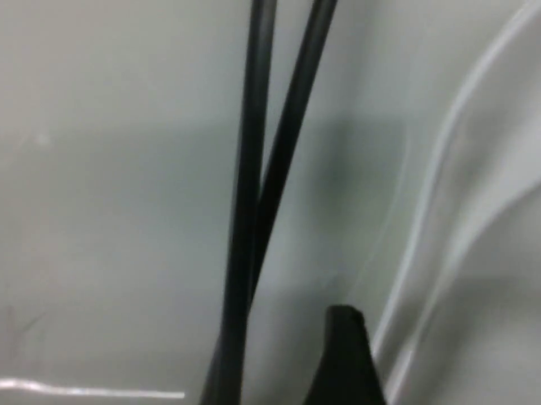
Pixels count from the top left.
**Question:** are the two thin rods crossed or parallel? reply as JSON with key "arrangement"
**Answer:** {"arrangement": "crossed"}

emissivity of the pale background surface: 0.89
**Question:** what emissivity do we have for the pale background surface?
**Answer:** 0.89

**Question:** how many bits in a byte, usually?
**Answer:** 8 bits

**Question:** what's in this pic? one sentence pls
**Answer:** A blurry close-up of two thin black rods against a smooth greyish-white surface, with a dark gripper tip at the bottom and pale curved edges on the right.

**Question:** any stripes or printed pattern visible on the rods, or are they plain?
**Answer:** plain, no pattern

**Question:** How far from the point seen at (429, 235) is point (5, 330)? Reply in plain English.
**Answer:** Approximately 13.4 centimetres.

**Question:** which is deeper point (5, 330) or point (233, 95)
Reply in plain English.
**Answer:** I'd go with point (5, 330).

